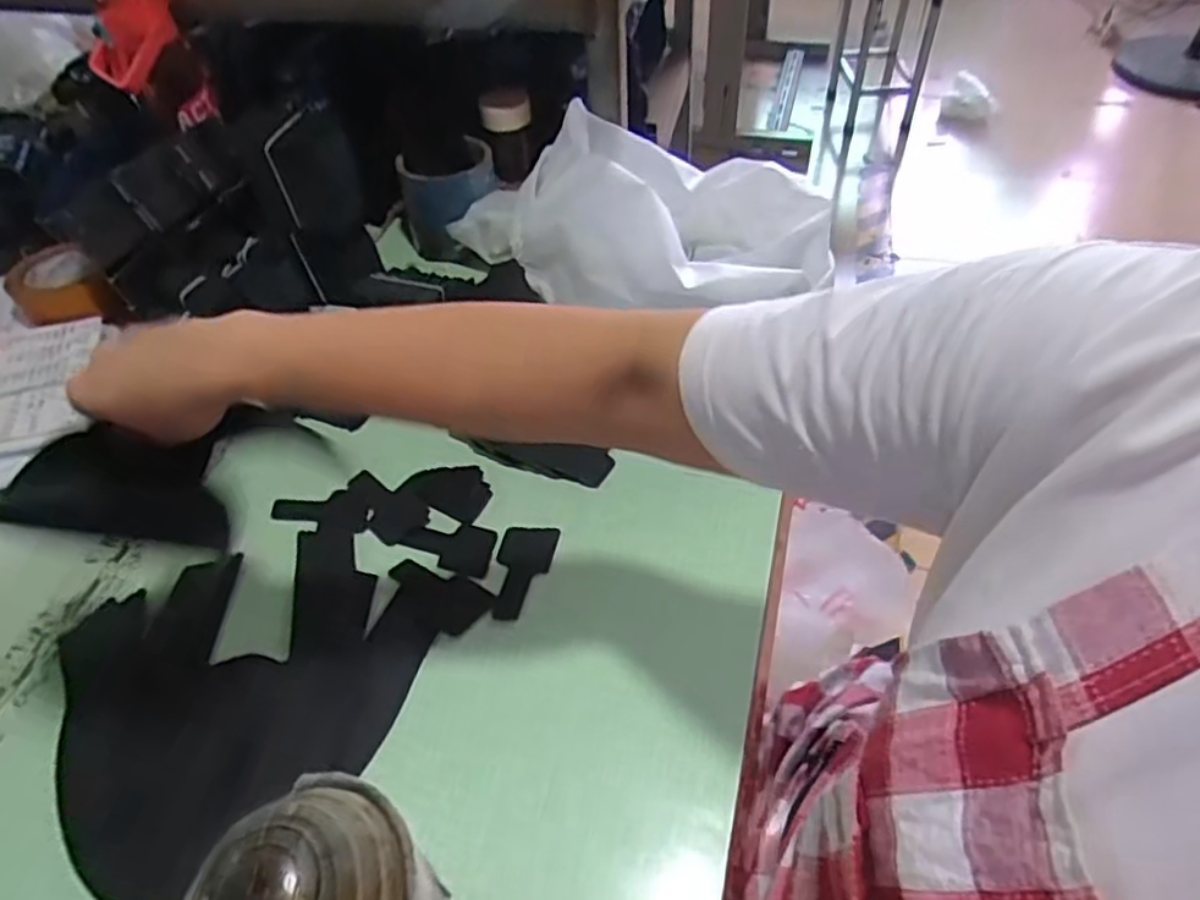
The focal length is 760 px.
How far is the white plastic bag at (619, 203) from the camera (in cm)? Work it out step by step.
Edges: (518, 188), (829, 285)
Physical size ≈ 34.6 cm
Apparent size = √((829 − 518)² + (285 − 188)²) = 326 px
Distance = focal length × physical size / apparent size = 760 × 34.6 / 326 = 80.7 cm
